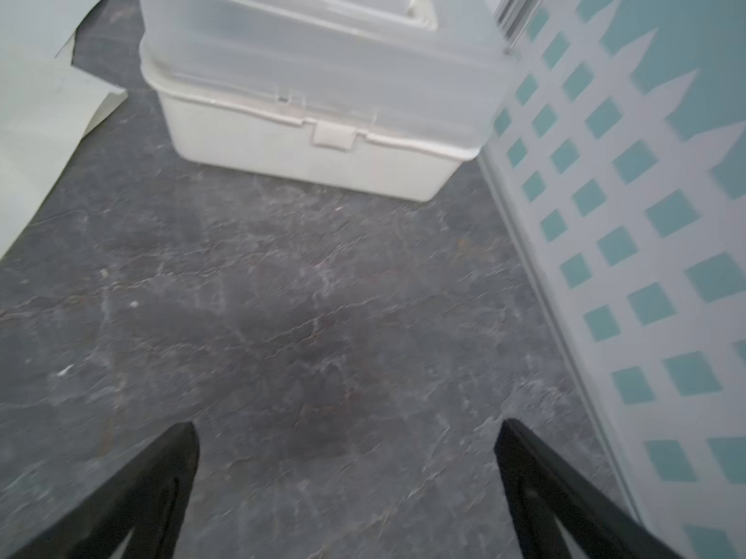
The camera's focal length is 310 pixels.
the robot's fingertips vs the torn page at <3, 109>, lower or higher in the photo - Lower
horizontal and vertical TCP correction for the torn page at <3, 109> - Left: 11 inches; up: 3 inches
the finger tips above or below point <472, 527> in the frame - Above
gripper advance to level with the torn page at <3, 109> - 9 inches
